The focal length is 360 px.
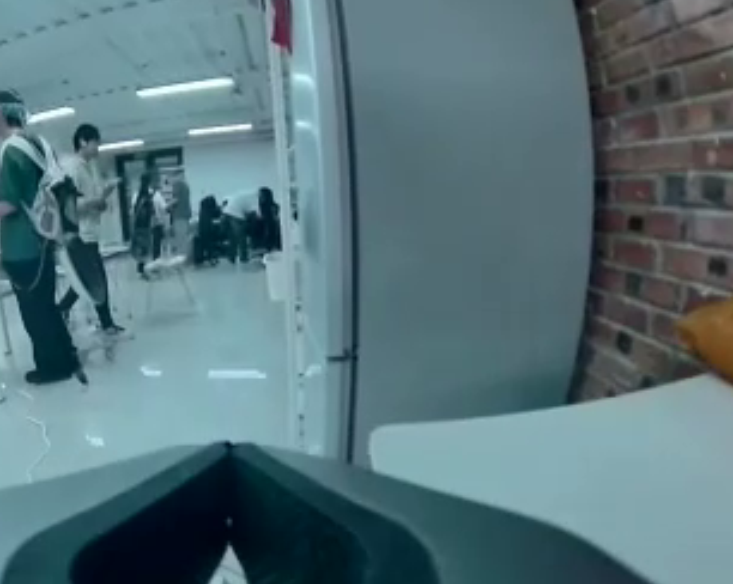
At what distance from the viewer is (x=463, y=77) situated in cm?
57.5

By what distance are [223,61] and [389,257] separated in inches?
142.68

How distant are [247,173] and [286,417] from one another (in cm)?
287.4

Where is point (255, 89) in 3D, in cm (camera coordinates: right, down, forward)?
(-104.3, -212.3, 330.0)

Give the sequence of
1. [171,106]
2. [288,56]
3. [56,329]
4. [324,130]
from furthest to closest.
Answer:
1. [171,106]
2. [56,329]
3. [288,56]
4. [324,130]

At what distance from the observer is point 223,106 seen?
327.5 centimetres

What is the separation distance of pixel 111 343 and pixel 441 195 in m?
2.466

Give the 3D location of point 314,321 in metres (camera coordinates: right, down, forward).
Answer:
(-0.101, 0.061, 0.729)

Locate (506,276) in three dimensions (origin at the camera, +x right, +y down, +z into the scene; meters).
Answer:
(0.254, -0.026, 0.678)

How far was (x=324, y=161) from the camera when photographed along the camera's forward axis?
54.0cm

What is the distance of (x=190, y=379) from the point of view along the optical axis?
1808 mm

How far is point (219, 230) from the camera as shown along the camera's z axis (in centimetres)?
358.5

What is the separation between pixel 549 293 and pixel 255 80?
363.1 centimetres

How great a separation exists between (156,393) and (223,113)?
300.0 cm

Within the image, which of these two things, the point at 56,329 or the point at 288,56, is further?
the point at 56,329

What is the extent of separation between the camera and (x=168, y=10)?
220.9 centimetres

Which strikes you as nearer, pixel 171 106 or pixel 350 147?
pixel 350 147

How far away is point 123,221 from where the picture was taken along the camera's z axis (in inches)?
125.69

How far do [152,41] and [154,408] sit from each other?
129.66 inches

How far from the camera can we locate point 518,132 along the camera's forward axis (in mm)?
624

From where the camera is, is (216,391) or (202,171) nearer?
(216,391)

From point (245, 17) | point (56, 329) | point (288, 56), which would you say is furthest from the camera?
point (245, 17)

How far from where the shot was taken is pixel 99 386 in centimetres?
157.5
